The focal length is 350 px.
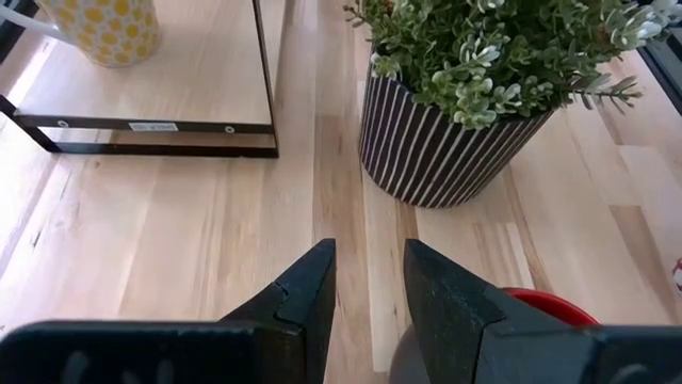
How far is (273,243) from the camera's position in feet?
0.91

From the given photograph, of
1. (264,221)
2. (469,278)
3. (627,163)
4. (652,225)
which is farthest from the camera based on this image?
(627,163)

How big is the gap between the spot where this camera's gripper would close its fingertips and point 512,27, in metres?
0.13

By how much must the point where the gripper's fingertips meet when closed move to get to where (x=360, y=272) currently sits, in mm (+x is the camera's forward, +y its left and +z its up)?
(160, -4, -41)

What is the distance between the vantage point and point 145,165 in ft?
0.99

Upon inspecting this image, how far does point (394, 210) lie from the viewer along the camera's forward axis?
11.75 inches

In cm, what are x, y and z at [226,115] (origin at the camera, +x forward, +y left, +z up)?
(27.9, 9.4, 6.4)

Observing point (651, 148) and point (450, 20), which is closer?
point (450, 20)

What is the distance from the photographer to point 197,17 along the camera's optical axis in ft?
1.11

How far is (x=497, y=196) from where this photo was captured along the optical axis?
31.3cm

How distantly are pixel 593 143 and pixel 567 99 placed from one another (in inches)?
8.03

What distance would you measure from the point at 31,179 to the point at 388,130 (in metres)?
0.30

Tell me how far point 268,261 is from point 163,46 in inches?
8.69

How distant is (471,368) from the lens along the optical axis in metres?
0.06

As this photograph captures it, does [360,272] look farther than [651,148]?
No

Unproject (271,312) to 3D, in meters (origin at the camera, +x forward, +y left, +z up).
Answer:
(0.062, 0.013, -0.021)

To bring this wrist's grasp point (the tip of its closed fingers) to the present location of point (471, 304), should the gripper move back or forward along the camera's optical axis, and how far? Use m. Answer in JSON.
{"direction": "back", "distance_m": 0.044}

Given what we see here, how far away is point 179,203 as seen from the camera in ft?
0.94

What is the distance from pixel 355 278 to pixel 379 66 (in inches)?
6.18

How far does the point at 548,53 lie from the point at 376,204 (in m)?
0.17

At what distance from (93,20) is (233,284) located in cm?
22.5

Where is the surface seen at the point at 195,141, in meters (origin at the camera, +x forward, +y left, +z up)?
(0.302, 0.129, 0.047)

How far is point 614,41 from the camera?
13.9 centimetres

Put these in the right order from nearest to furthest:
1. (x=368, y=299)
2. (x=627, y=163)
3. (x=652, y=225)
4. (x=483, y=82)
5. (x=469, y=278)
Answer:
1. (x=469, y=278)
2. (x=483, y=82)
3. (x=368, y=299)
4. (x=652, y=225)
5. (x=627, y=163)

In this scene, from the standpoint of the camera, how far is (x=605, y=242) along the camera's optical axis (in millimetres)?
297

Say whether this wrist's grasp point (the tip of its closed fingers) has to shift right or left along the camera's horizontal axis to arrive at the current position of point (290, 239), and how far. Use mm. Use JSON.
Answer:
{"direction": "left", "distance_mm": 53}

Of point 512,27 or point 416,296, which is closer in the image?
point 416,296
